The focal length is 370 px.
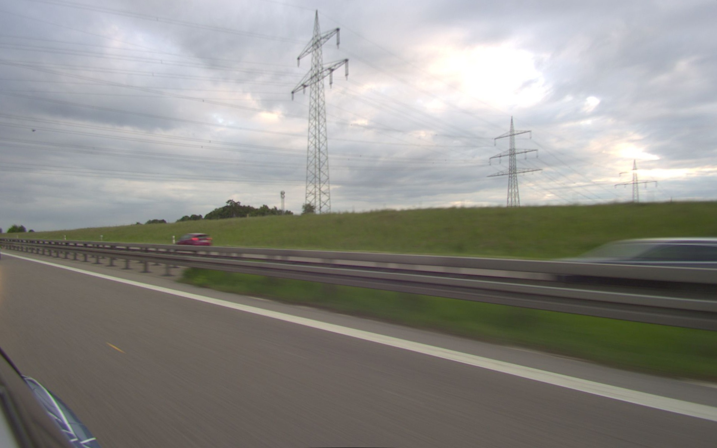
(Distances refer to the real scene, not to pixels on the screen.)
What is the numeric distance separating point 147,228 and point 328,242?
5403 cm

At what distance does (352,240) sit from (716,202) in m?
25.4

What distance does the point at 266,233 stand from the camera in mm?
43153

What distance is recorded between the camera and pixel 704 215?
2130cm

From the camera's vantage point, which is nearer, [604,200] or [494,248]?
[494,248]

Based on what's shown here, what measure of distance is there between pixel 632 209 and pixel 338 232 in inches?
921

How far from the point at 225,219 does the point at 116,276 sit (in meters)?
57.3

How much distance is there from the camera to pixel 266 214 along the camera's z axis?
60.3 m

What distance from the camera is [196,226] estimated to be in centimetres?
6123

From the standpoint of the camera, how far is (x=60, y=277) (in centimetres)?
1219

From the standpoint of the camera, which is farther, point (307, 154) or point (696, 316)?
point (307, 154)

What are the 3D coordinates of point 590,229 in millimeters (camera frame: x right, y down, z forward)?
(15081, 385, 23631)

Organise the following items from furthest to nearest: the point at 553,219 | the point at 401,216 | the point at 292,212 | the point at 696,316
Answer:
the point at 292,212 → the point at 401,216 → the point at 553,219 → the point at 696,316

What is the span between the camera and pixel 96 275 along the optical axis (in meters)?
12.7

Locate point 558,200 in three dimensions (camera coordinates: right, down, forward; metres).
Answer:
(17.01, -1.80, 30.78)

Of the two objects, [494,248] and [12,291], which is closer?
[12,291]

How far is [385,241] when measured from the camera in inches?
1206

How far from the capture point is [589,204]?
29.4 m

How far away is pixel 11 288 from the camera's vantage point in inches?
389

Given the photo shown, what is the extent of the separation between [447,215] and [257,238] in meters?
21.4

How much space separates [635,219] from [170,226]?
69.0 meters

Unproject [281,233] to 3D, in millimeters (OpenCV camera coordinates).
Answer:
(-8104, 1159, 42377)

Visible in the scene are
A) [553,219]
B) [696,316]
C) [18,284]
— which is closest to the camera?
[696,316]
